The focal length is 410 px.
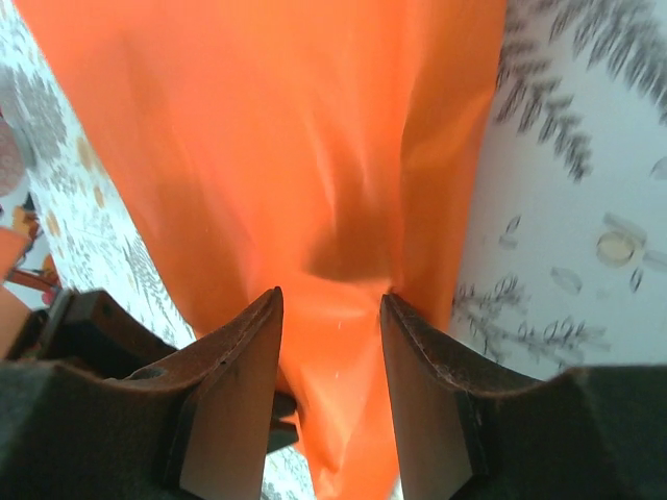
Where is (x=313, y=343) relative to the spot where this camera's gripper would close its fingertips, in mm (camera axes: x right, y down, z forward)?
(-8, 23, 31)

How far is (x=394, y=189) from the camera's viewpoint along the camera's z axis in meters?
0.132

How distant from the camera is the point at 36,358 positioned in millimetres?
152

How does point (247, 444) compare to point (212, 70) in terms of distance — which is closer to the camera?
point (247, 444)

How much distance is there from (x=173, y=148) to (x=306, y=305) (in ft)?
0.319

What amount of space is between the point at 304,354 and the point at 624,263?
0.425 feet

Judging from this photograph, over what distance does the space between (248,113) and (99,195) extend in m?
0.270

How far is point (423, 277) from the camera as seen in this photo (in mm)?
136

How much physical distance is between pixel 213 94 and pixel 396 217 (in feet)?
0.315

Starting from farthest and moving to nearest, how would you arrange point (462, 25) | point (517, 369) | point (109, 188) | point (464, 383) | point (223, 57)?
1. point (109, 188)
2. point (223, 57)
3. point (517, 369)
4. point (462, 25)
5. point (464, 383)

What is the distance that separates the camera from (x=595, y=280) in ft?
0.336

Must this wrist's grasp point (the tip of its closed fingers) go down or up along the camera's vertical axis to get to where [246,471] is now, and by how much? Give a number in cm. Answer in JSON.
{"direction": "down", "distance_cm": 2.9}

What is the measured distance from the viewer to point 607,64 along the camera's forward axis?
88 mm

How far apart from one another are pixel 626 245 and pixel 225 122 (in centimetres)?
14.7

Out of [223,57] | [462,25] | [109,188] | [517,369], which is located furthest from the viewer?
[109,188]

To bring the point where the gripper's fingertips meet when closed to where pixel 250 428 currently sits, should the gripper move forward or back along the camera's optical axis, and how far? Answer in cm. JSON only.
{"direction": "back", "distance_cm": 5.7}

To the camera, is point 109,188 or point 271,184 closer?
point 271,184

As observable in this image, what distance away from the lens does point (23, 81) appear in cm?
43.1

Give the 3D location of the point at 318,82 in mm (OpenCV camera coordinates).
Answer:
(-6, -56, 138)

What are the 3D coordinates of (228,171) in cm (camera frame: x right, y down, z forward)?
(-4.7, -3.4, 17.9)

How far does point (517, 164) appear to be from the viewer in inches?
4.21

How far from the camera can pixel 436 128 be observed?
115mm

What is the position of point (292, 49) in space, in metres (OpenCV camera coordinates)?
(-0.015, -0.068, 0.140)

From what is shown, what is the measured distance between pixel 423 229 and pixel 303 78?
0.067m

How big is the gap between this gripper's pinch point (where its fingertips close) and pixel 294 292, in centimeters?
3.2

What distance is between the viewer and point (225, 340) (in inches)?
3.82

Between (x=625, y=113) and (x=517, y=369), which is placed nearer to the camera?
(x=625, y=113)
